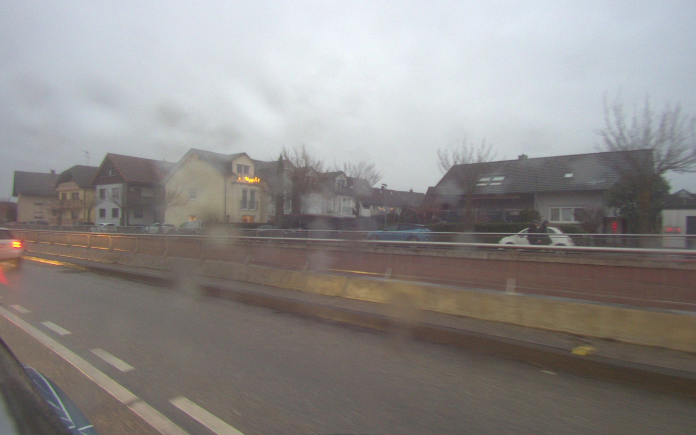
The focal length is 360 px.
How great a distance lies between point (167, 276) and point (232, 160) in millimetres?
30756

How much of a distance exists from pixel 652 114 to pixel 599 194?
17688 millimetres

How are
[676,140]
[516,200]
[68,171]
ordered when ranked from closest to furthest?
[676,140]
[516,200]
[68,171]

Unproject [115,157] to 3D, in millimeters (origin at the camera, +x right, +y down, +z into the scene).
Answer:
(-31228, -7848, 49745)

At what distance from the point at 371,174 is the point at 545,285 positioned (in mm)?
10888

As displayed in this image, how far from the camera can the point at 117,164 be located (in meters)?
48.5

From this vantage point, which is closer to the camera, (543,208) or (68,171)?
(543,208)

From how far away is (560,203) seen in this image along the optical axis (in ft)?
98.0

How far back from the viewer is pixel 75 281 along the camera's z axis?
9714 millimetres

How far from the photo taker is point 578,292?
11.4 m

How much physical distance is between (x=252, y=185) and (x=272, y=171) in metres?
2.88

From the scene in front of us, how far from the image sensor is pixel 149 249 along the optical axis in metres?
11.8

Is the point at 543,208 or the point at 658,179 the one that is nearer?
the point at 658,179

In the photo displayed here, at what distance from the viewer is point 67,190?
56781 mm

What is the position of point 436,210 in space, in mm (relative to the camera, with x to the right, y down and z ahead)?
(8934, -565, 34195)

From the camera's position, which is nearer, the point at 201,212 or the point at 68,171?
the point at 201,212

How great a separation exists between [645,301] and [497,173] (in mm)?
6684

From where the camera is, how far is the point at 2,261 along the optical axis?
1157cm

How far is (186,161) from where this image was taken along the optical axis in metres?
41.0

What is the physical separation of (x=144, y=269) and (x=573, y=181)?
31.4 meters

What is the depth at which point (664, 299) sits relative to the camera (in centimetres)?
1010

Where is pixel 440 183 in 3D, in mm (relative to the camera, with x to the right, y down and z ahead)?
(10221, -3323, 37755)

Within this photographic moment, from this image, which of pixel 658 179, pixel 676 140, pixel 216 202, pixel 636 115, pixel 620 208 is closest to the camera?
pixel 676 140
